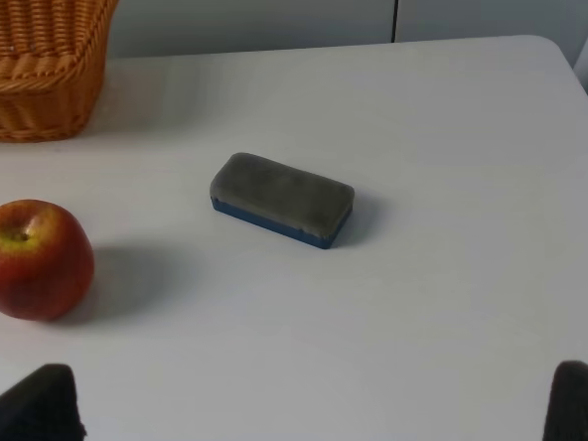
Would you say the point at <109, 70> is behind the point at <273, 375>, depth-wise, from the camera's view?
yes
So how far is the point at <109, 70> from the point at <273, 375>?
approx. 39.1 cm
Estimate how far from the lens the point at <358, 366> is.
approx. 40.6 cm
How far would I have to move to get from the point at <360, 127> to the point at <106, 109> in a straight line?
approx. 24.6 cm
What's the distance from my viewpoint to the point at <106, 109>?
approx. 59.4 cm
Need to know the nearer one: the point at <360, 127> or the point at <247, 23>.
the point at <360, 127>
Is the point at <117, 313> less than 87 cm from the camera?
yes
Length of the straight line joining the point at <358, 366> and the point at <117, 313>?
approx. 17.6 cm
